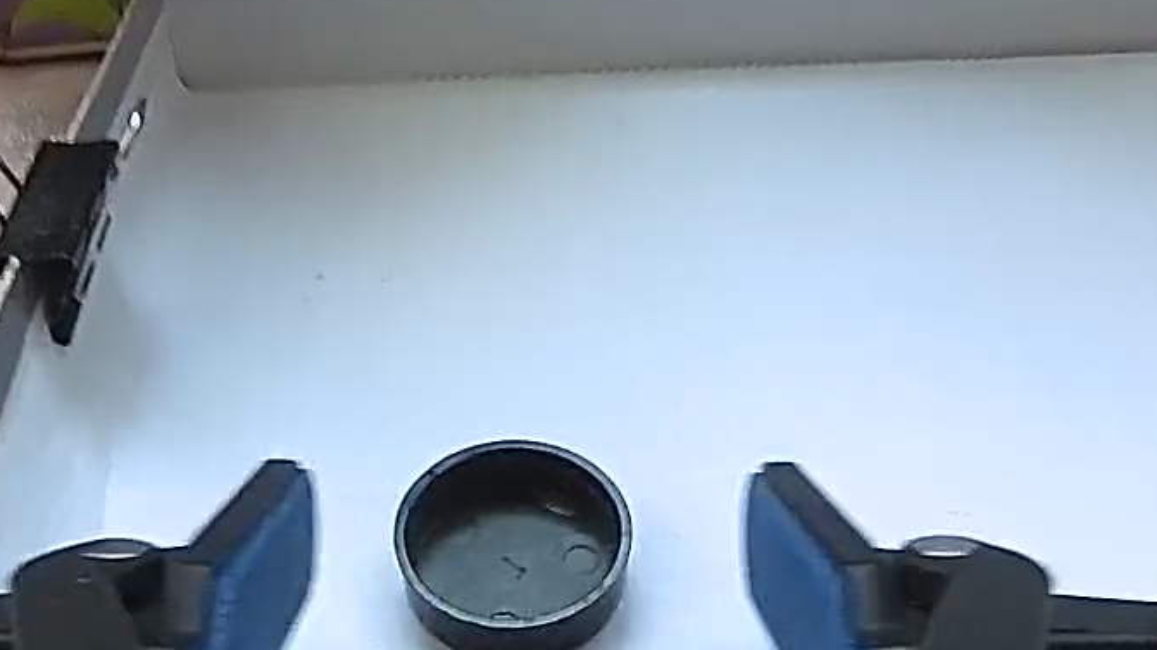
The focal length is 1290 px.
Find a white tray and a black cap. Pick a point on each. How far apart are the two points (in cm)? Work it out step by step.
White tray: at (894, 7), depth ≈ 28.9 cm
Black cap: at (514, 550), depth ≈ 18.0 cm
Offset in the image plane ≈ 12.7 cm
Depth offset = 28.9 - 18.0 = 10.9 cm
Straight-line distance = √(offset in the image plane² + depth offset²) = √(12.7² + 10.9²) = 16.7 cm
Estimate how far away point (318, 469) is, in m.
0.201
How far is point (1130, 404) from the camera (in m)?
0.208
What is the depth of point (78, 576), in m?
0.092
